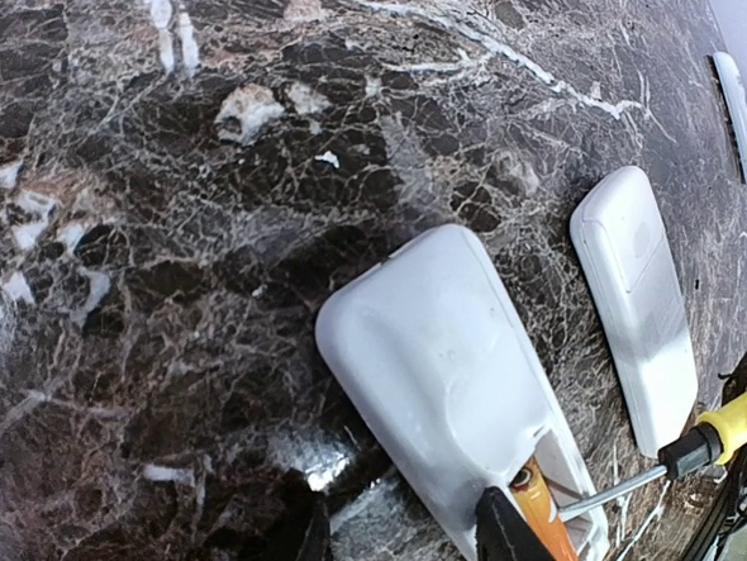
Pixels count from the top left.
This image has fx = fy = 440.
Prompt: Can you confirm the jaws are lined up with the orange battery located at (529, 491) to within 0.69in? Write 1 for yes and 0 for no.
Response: 0

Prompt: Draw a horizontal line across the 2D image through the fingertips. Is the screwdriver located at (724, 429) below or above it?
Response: Above.

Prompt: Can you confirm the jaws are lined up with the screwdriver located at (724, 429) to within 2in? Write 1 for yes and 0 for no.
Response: 0

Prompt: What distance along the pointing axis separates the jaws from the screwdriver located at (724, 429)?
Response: Around 1.3cm.

